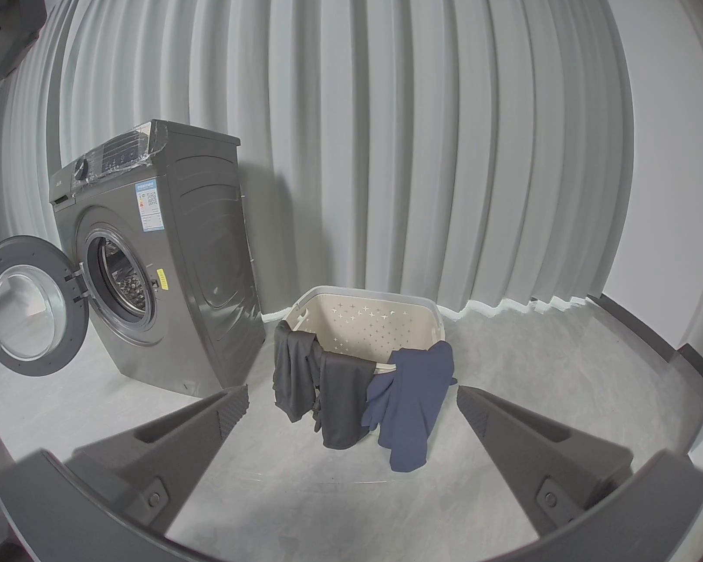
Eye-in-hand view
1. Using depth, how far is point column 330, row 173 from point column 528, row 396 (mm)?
The distance is about 1192 millimetres.
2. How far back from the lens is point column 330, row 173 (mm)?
Depth: 916 millimetres.
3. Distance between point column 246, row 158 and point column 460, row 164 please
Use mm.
936 millimetres
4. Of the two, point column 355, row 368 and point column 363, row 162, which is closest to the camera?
Point column 355, row 368 is closer.
